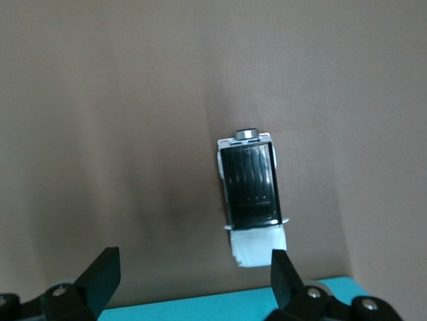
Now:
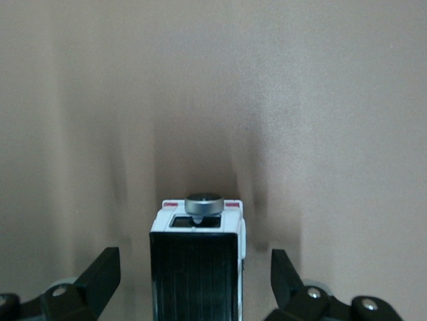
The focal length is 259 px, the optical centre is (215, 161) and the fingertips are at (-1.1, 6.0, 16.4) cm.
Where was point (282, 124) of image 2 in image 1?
[287, 81]
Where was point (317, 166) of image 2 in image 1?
[314, 106]
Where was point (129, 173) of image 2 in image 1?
[189, 128]
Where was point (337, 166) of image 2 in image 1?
[328, 103]
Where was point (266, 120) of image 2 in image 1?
[277, 80]
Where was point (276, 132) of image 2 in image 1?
[284, 87]
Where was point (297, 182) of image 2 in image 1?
[303, 118]
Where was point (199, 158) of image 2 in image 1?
[236, 110]
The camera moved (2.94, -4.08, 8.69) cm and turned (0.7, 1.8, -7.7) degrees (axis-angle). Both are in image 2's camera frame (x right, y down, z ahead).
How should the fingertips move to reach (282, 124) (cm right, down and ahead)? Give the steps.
In image 1: (287, 81)
Lens distortion: small
With the camera's turn undone = (287, 81) rotated by (-0.7, -1.8, 7.7) degrees = (288, 95)
Parallax in y = 95 - 124 = -29 px
Pixels from centre = 95 - 161 = -66 px
Depth = (focal length · move down - pixels from centre · move ahead) / parallax = (259 · (-4.08) - (-66) · 8.69) / (-29) = (-1056.72 - (-573.54)) / (-29) = -483.18 / (-29) = 16.7 cm
Right of the camera = (x - centre x) · depth / focal length = (282 - 215) · 16.7 / 259 = 4.3 cm
Down from the camera = (y - centre y) · depth / focal length = (124 - 161) · 16.7 / 259 = -2.4 cm
From the fingertips = (right, down, depth) - fingertips = (4.3, -2.4, 16.7) - (-1.1, 6.0, 16.4) = (5.4, -8.4, 0.3) cm
Would closing now pinch that exact spot? no
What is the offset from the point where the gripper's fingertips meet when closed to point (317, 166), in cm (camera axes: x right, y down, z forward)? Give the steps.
In image 1: (314, 106)
Lens distortion: small
With the camera's turn undone = (314, 106) rotated by (-0.7, -1.8, 7.7) degrees = (311, 123)
Parallax in y = 123 - 166 = -43 px
Pixels from centre = 123 - 161 = -38 px
Depth = (focal length · move down - pixels from centre · move ahead) / parallax = (259 · (-4.08) - (-38) · 8.69) / (-43) = (-1056.72 - (-330.22)) / (-43) = -726.5 / (-43) = 16.9 cm
Right of the camera = (x - centre x) · depth / focal length = (317 - 215) · 16.9 / 259 = 6.7 cm
Down from the camera = (y - centre y) · depth / focal length = (166 - 161) · 16.9 / 259 = 0.3 cm
From the fingertips = (right, down, depth) - fingertips = (6.7, 0.3, 16.9) - (-1.1, 6.0, 16.4) = (7.8, -5.7, 0.5) cm
Would closing now pinch that exact spot? no
